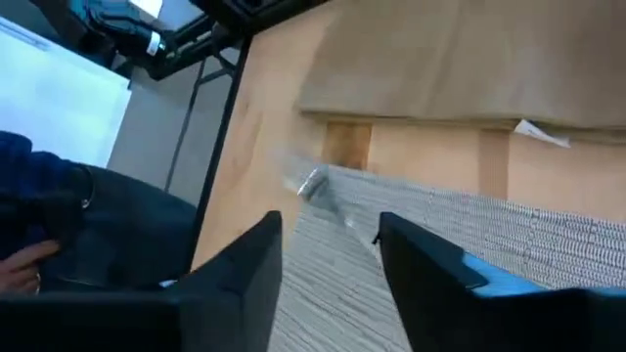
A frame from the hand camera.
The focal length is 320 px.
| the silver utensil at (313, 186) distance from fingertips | 15.6 cm |
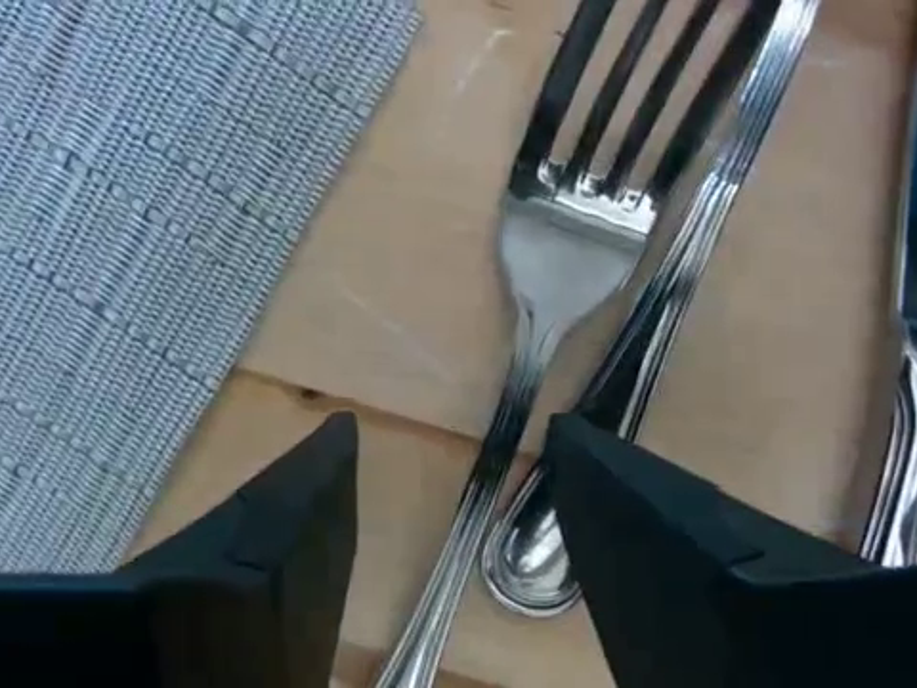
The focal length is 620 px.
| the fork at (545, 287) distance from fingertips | 3.1 cm |
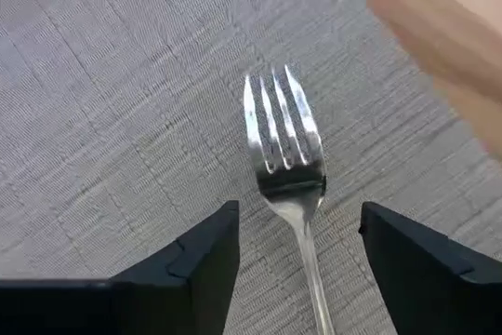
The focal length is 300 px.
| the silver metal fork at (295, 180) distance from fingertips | 1.9 cm |
